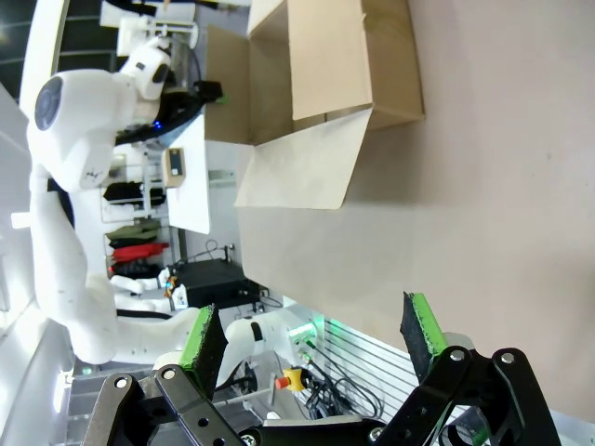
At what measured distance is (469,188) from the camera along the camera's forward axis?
0.39m

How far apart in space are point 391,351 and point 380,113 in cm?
52.4

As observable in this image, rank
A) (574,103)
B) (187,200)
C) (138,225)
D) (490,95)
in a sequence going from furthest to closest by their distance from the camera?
(138,225), (187,200), (490,95), (574,103)

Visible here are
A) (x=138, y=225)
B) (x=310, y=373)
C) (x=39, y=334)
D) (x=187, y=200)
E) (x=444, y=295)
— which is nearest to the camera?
(x=444, y=295)

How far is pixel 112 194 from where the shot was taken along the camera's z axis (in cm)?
476.5

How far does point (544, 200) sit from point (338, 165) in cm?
24.7

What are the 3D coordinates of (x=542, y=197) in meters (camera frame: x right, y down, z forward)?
(0.267, -0.036, 0.302)

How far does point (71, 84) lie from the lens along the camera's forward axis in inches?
12.78

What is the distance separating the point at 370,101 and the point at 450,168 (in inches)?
5.45

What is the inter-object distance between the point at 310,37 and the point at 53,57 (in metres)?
5.92

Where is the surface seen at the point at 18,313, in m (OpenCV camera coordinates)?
(-3.151, 0.942, 2.810)

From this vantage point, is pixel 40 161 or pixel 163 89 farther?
pixel 163 89

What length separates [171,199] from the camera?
89.46 inches

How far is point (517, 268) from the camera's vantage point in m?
0.34

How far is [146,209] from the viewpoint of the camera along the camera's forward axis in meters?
5.17

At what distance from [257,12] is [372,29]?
0.35 m

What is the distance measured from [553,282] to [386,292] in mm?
281

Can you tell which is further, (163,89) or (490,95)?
(163,89)

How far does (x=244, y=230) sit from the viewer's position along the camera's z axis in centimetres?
105.0

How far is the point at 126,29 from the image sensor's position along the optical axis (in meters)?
3.60

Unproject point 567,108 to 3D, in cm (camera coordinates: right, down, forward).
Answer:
(28.3, -12.8, 25.8)

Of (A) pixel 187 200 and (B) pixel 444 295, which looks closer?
(B) pixel 444 295

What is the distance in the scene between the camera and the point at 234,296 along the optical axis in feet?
9.21
